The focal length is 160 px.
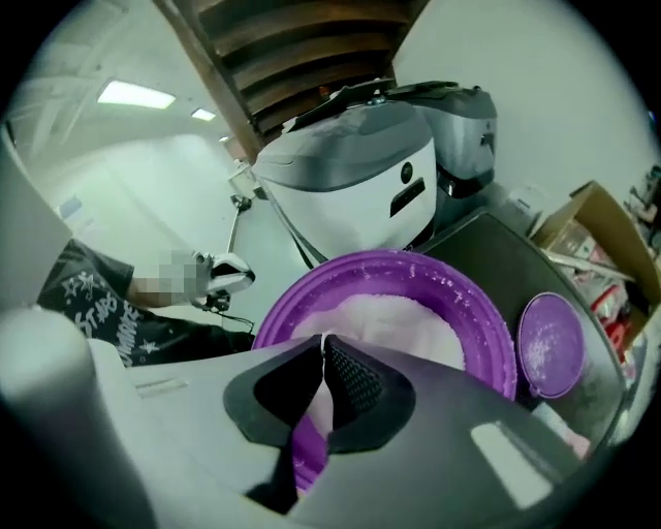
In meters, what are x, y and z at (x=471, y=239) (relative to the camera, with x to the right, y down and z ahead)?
(0.287, -0.041, 0.247)

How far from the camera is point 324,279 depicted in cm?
13.7

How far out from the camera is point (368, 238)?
401 mm

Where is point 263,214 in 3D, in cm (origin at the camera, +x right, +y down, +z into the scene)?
(-119.9, -84.3, 272.0)

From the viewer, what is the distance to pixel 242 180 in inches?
127.34

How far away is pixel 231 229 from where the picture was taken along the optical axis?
270.0 cm

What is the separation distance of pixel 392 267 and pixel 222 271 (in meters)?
0.308

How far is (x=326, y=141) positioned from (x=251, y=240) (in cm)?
246.8

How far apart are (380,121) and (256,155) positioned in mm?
1231

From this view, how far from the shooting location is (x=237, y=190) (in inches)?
129.32

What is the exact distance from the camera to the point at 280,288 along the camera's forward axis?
155.1 centimetres

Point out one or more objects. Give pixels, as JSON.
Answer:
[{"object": "thin white scoop handle", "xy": [322, 341]}]

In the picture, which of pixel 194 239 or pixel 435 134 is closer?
pixel 435 134

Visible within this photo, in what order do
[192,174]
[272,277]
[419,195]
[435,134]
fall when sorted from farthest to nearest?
[192,174], [272,277], [435,134], [419,195]

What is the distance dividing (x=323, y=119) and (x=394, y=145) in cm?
18.8

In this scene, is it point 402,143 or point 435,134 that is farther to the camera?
point 435,134

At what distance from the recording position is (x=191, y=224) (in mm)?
1808

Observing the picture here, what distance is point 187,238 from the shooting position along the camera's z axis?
1.671m
